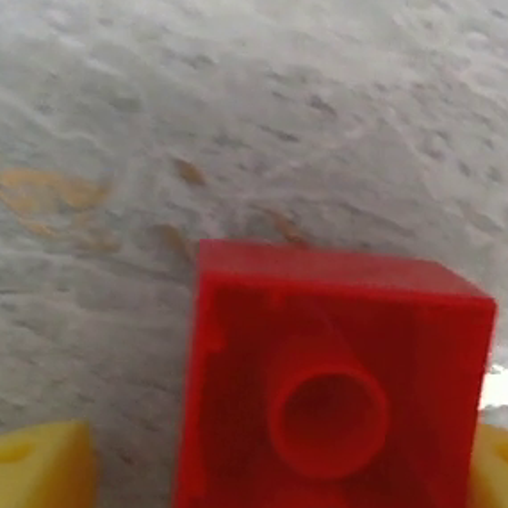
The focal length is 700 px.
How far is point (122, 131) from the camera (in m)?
0.090
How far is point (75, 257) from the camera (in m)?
0.092
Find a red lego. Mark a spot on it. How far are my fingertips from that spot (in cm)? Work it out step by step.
Where the fingertips would meet: pixel (260, 460), depth ≈ 9.3 cm
Red lego: pixel (382, 405), depth ≈ 6.9 cm
Ahead = object depth - fingertip depth = 6.9 - 9.3 = -2.4 cm
Right of the fingertips ≈ 1.2 cm
Down from the fingertips ≈ -1.4 cm
Total distance = √(ahead² + right² + down²) = √((-2.4)² + 1.2² + (-1.4)²) = 3.0 cm
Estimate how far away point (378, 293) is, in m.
0.070
